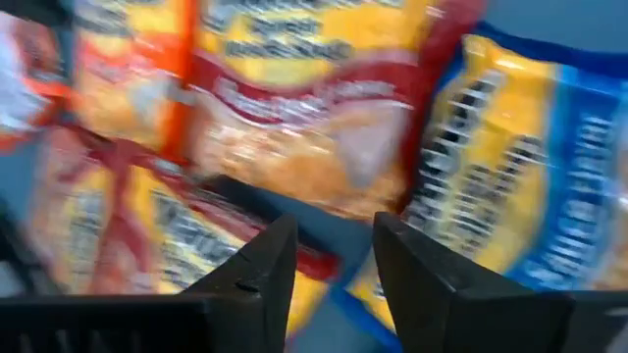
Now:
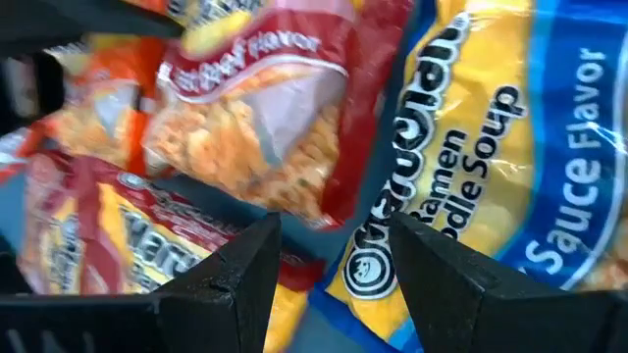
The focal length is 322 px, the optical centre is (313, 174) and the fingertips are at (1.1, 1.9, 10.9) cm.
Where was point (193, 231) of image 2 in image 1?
[224, 219]
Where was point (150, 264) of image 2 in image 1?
[180, 244]
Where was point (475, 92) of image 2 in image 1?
[499, 138]
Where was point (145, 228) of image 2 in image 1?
[177, 212]
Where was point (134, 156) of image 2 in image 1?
[169, 143]
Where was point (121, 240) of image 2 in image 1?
[150, 220]
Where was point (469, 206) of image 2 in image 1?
[489, 229]
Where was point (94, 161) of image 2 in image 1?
[131, 145]
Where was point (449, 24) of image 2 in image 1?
[482, 77]
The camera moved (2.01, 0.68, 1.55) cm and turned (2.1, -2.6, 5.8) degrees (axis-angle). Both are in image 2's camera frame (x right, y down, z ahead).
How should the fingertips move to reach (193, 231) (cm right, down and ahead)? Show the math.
Same point in image 1: (224, 219)
Lens distortion: small
Without the rotation = (224, 219) rotated by (-2.1, 2.6, -5.8) degrees = (245, 239)
Shift in x = 245 - 193 = 52 px
Pixels from centre = 245 - 313 = -68 px
Depth = (focal length * move right - pixels from centre * move ahead) / shift = (322 * 2.01 - (-68) * 1.55) / 52 = (647.22 - (-105.4)) / 52 = 752.62 / 52 = 14.5 cm
Right of the camera = (x - centre x) * depth / focal length = (193 - 313) * 14.5 / 322 = -5.4 cm
Down from the camera = (y - centre y) * depth / focal length = (231 - 174) * 14.5 / 322 = 2.6 cm
From the fingertips = (right, down, depth) - fingertips = (-5.4, 2.6, 14.5) - (1.1, 1.9, 10.9) = (-6.5, 0.7, 3.6) cm
Would the fingertips close on that exact spot? no
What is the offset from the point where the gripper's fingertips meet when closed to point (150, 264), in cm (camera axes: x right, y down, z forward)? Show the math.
Same point in image 1: (180, 244)
Lens distortion: small
Without the rotation = (180, 244) rotated by (-2.1, 2.6, -5.8) degrees = (204, 267)
Shift in x = 204 - 150 = 54 px
Pixels from centre = 204 - 313 = -109 px
Depth = (focal length * move right - pixels from centre * move ahead) / shift = (322 * 2.01 - (-109) * 1.55) / 54 = (647.22 - (-168.95)) / 54 = 816.17 / 54 = 15.1 cm
Right of the camera = (x - centre x) * depth / focal length = (150 - 313) * 15.1 / 322 = -7.6 cm
Down from the camera = (y - centre y) * depth / focal length = (264 - 174) * 15.1 / 322 = 4.2 cm
From the fingertips = (right, down, depth) - fingertips = (-7.6, 4.2, 15.1) - (1.1, 1.9, 10.9) = (-8.7, 2.3, 4.2) cm
Would the fingertips close on that exact spot? no
